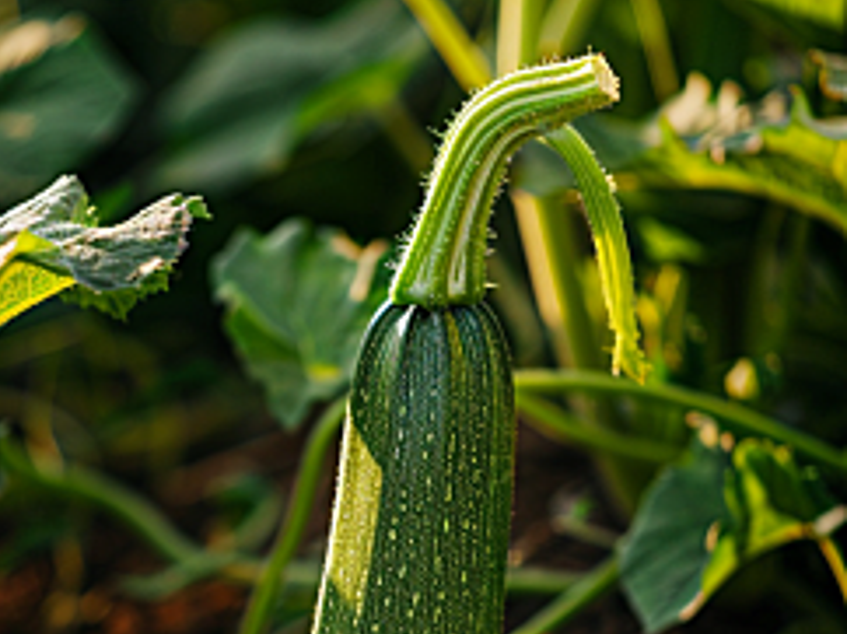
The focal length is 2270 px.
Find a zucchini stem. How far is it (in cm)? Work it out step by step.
Pixel: (484, 169)
Edges: (400, 302), (579, 57)
Size in the image = √((579 − 400)² + (302 − 57)²) = 303 px
Physical size ≈ 6.6 cm
Distance from the camera = focal length × physical size / size in the image = 2270 × 6.6 / 303 = 49.4 cm
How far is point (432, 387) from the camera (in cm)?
50.4
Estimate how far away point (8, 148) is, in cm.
73.6
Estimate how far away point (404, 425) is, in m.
0.506
